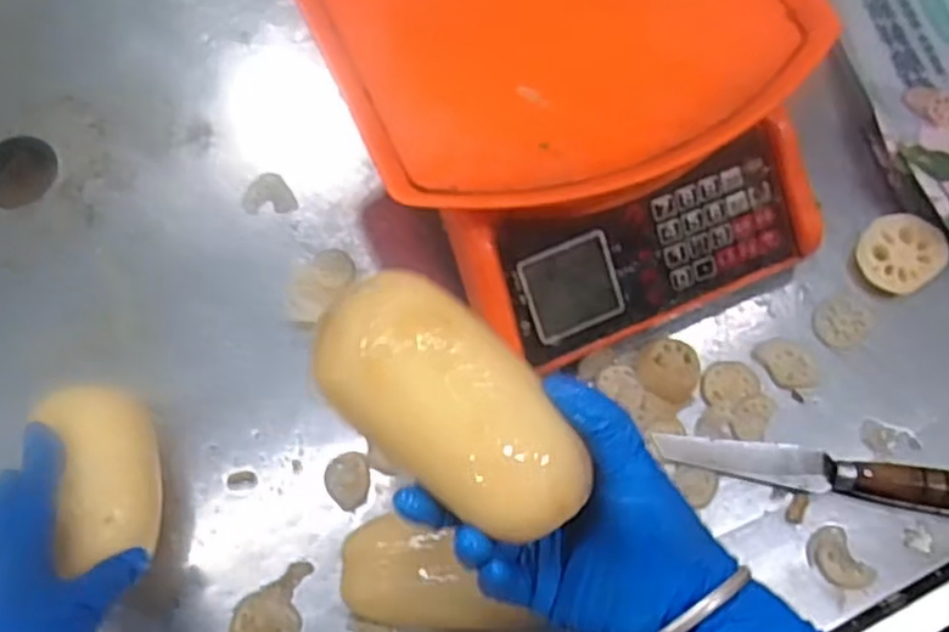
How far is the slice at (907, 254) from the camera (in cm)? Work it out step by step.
Opposite edges: (853, 255), (948, 254)
Actual span ≈ 6.6 cm
Span in pixels = √((948 - 853)² + (255 - 254)²) = 95 px
Focal length ≈ 810 px
Distance = focal length · actual span / span in pixels = 810 · 6.6 / 95 = 56.3 cm
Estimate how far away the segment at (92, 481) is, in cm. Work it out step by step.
Opposite edges: (77, 385), (109, 559)
Actual span ≈ 10.2 cm
Span in pixels = √((109 - 77)² + (559 - 385)²) = 177 px
Distance = focal length · actual span / span in pixels = 810 · 10.2 / 177 = 46.7 cm
